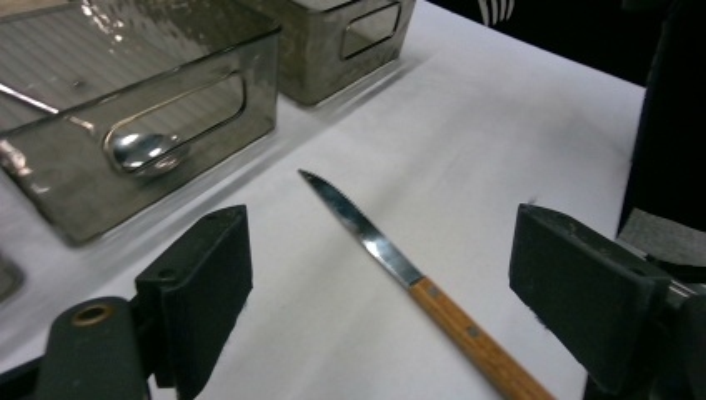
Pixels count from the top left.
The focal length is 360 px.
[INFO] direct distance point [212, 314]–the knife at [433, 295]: 13.9 cm
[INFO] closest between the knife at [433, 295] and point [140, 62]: the knife at [433, 295]
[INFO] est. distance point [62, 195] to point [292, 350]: 12.3 cm
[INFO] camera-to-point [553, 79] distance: 39.9 cm
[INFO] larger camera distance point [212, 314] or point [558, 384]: point [558, 384]
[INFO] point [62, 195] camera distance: 15.6 cm
